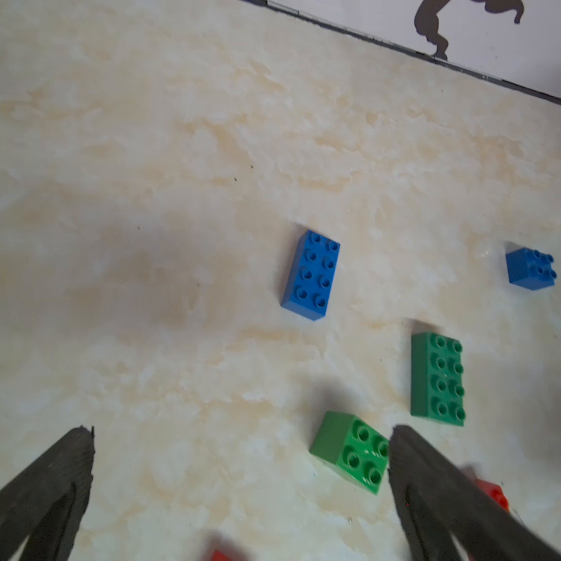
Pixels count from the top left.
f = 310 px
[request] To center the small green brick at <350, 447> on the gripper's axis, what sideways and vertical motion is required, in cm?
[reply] Shift 7.3 cm right and 9.4 cm down.
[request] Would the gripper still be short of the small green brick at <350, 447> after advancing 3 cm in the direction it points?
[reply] yes
